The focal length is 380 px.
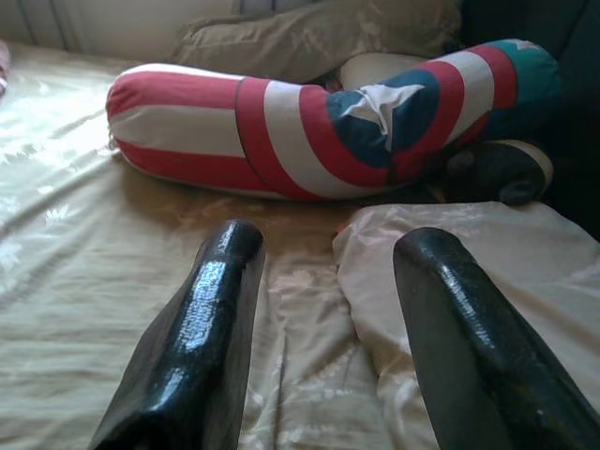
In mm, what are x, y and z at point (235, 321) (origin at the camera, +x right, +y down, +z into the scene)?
(-11, 16, 65)

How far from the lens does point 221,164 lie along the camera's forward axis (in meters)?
0.631

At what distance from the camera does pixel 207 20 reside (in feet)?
3.703

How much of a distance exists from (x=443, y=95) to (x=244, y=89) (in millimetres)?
345

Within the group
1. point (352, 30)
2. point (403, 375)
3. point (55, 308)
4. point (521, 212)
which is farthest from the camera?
point (352, 30)

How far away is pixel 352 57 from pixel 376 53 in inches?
2.67

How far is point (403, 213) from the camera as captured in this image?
569 millimetres

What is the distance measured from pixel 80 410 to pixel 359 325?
30.3cm

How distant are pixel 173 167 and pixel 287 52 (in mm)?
645

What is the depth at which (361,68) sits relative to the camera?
1.027 metres

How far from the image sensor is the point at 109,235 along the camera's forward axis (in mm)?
576

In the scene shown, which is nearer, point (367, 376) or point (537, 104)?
point (367, 376)

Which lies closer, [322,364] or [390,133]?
[322,364]

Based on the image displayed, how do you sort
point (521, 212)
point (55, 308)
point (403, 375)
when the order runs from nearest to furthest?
point (403, 375)
point (55, 308)
point (521, 212)

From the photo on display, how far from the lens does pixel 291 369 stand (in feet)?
1.457

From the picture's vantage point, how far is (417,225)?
54.3 centimetres

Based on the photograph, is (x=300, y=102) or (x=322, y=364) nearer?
(x=322, y=364)

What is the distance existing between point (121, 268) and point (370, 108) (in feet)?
1.548

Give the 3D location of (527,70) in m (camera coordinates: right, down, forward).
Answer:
(0.413, -0.282, 0.678)

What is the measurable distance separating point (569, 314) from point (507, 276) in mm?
76

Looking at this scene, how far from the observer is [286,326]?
49.9 cm

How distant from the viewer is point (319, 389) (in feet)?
1.403

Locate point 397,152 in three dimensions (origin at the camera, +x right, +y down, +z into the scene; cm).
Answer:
(16.8, -12.7, 65.4)
